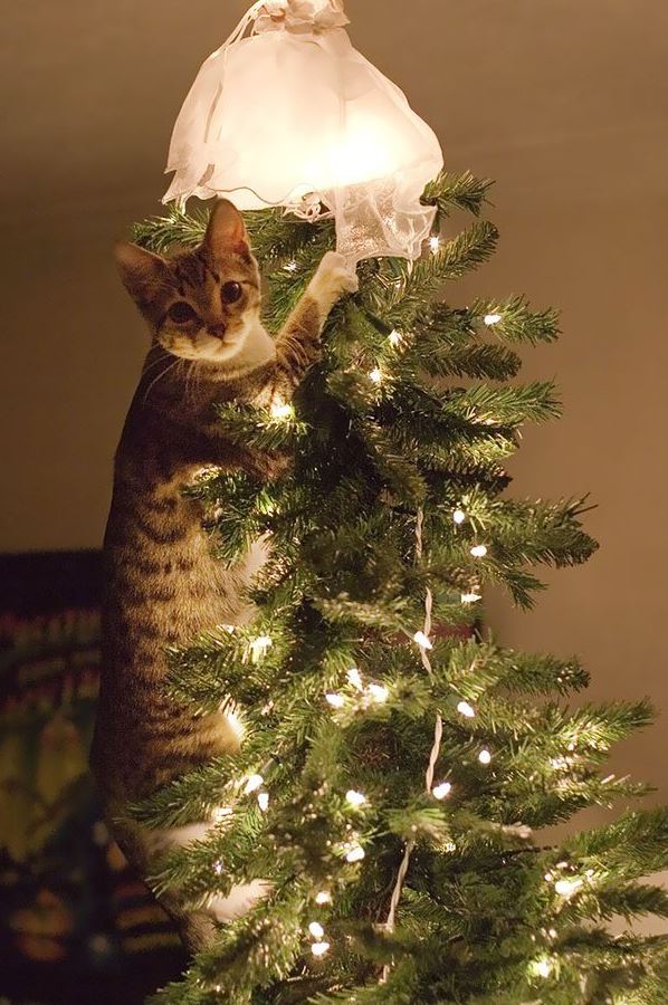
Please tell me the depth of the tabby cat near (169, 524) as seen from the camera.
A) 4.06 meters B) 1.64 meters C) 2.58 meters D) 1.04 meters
D
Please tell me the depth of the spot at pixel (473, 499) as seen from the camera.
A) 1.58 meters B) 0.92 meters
B
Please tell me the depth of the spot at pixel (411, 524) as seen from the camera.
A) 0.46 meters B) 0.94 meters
B
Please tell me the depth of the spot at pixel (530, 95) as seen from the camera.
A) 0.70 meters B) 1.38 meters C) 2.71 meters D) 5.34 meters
B
